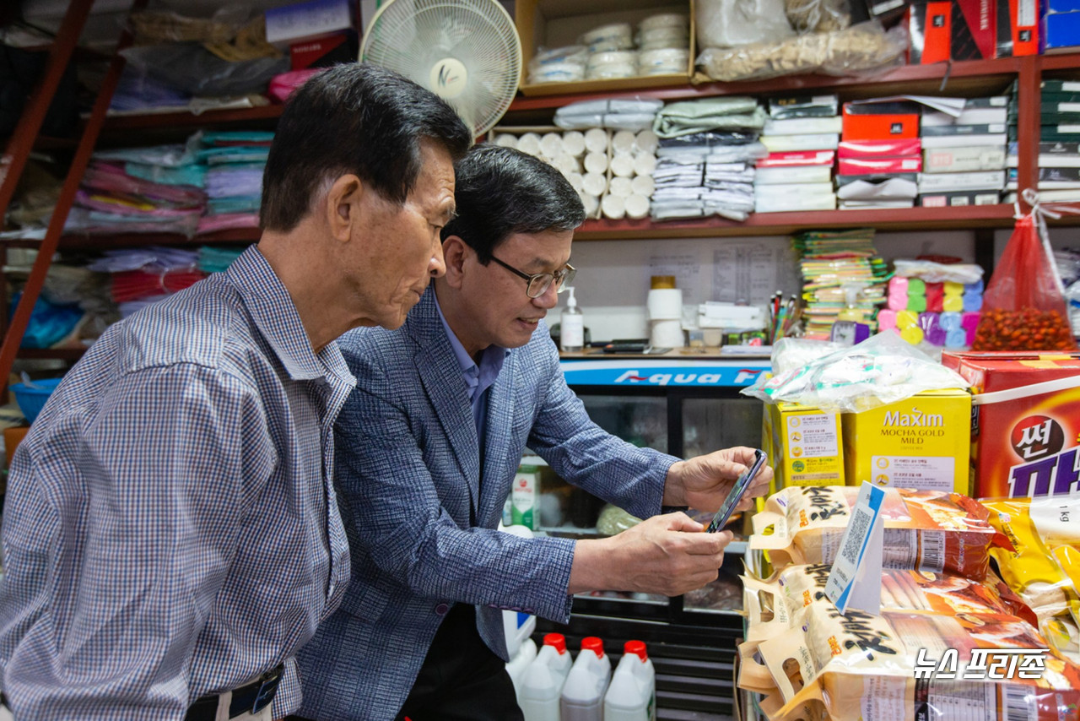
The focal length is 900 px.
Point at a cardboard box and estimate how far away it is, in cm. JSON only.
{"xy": [911, 443], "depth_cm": 126.4}
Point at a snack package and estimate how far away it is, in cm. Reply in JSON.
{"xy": [895, 597], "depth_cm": 102.0}
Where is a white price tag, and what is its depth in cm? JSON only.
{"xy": [860, 555], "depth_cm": 94.0}
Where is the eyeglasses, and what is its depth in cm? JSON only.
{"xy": [542, 279], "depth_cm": 128.0}
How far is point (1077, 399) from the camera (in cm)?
121.2
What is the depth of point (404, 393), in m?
1.23
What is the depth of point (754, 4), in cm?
227.3
